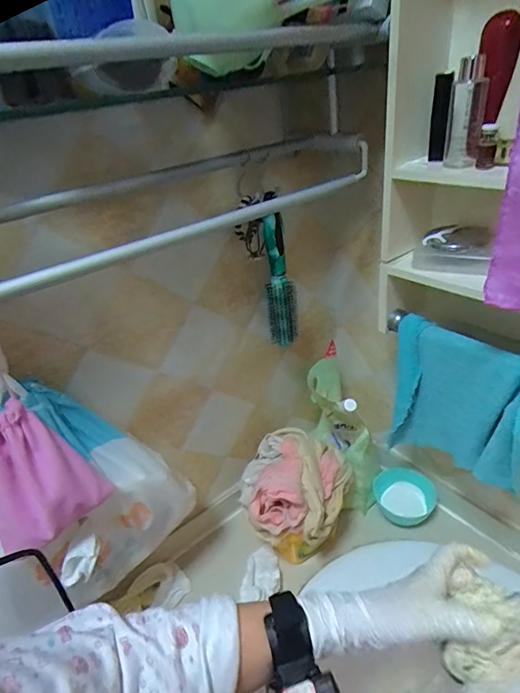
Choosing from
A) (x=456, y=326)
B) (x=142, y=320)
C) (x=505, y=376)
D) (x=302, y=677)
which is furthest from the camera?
(x=456, y=326)

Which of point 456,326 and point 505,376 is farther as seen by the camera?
point 456,326

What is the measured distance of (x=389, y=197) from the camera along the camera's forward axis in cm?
47.1

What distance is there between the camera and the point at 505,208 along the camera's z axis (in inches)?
14.03

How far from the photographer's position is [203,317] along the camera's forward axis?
54.8cm

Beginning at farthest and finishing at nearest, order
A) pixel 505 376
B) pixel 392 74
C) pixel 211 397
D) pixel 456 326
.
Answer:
pixel 211 397 → pixel 456 326 → pixel 505 376 → pixel 392 74

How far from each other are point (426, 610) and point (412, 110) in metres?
0.475

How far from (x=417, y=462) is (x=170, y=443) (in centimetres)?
45.1

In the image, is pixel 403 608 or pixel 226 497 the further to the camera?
pixel 226 497

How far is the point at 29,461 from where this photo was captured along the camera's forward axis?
39.3 centimetres

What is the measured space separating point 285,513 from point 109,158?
49.3cm

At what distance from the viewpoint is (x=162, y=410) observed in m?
0.607

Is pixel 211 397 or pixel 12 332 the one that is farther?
pixel 211 397

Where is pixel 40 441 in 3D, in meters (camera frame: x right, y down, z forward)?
(-0.211, 0.091, 0.404)

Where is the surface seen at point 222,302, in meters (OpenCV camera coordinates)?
(-0.053, -0.062, 0.600)

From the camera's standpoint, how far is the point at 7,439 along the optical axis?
38.3 cm

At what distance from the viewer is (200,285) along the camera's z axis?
0.557 meters

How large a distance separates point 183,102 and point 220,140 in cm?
12.7

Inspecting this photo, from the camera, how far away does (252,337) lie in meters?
0.636

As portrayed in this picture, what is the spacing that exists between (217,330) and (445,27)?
41.3cm

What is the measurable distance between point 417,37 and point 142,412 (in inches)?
21.15

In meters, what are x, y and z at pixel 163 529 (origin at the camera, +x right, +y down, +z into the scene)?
(-0.126, 0.237, 0.546)

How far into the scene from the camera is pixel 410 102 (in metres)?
0.438
